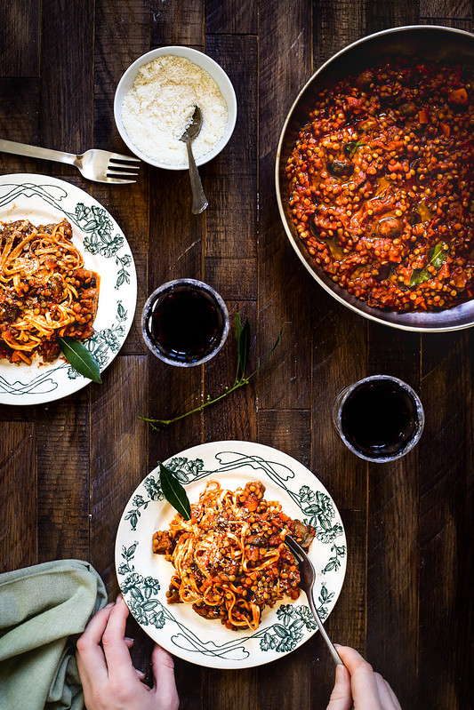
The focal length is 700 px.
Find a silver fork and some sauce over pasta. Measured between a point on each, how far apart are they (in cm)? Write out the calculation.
Silver fork: at (309, 590), depth ~ 68.8 cm
Sauce over pasta: at (231, 555), depth ~ 68.6 cm
Offset across the image ~ 8.5 cm
Depth offset = 68.8 - 68.6 = 0.2 cm
Total distance = sqrt(offset across the image**2 + depth offset**2) = sqrt(8.5**2 + 0.2**2) = 8.5 cm
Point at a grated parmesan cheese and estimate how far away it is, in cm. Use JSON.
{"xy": [172, 109], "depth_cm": 69.1}
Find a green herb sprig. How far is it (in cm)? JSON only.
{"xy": [239, 370], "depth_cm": 71.4}
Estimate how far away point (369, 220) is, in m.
0.688
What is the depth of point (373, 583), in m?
0.729
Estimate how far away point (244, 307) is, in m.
0.723
